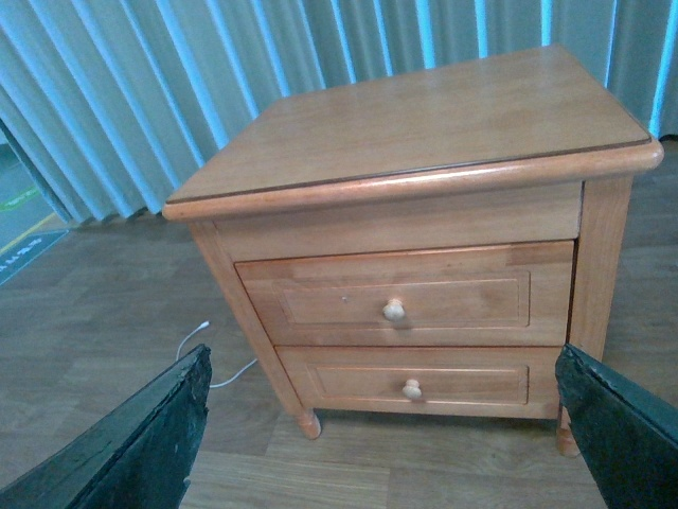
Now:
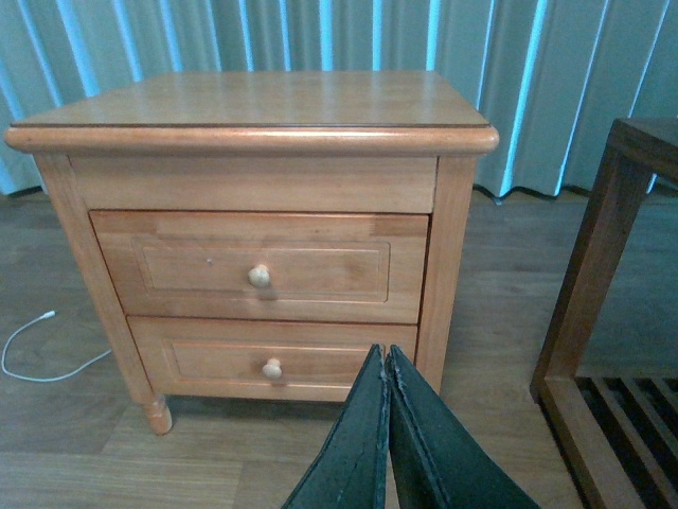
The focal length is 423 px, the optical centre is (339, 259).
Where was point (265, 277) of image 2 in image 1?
[399, 312]
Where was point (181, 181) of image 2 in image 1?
[312, 232]
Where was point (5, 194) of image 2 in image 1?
[154, 213]
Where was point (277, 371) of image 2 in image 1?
[417, 392]
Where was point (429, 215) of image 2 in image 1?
[575, 240]
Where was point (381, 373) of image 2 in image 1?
on the gripper
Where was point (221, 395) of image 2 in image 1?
[364, 409]
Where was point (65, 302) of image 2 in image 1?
[214, 312]
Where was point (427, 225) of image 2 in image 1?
[573, 250]
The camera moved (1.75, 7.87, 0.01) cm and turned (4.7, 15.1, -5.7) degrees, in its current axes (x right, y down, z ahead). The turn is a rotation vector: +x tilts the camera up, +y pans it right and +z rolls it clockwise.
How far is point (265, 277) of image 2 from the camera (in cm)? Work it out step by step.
Same point in image 1: (399, 312)
Lens distortion: small
Without the rotation = (399, 312) rotated by (-4.7, -15.1, 5.7) degrees = (280, 348)
Shift in y = 348 - 277 = 71 px
Pixels from centre = 348 - 259 = 89 px
Depth = (focal length · move down - pixels from centre · move ahead) / shift = (423 · 7.87 - 89 · 0.01) / 71 = (3329.01 - 0.89) / 71 = 3328.12 / 71 = 46.9 cm
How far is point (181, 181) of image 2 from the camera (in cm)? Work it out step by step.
Same point in image 1: (312, 232)
Lens distortion: small
Without the rotation = (312, 232) rotated by (-4.7, -15.1, 5.7) degrees = (197, 258)
Shift in y = 258 - 181 = 77 px
Pixels from centre = 258 - 259 = -1 px
Depth = (focal length · move down - pixels from centre · move ahead) / shift = (423 · 7.87 - (-1) · 0.01) / 77 = (3329.01 - (-0.01)) / 77 = 3329.02 / 77 = 43.2 cm
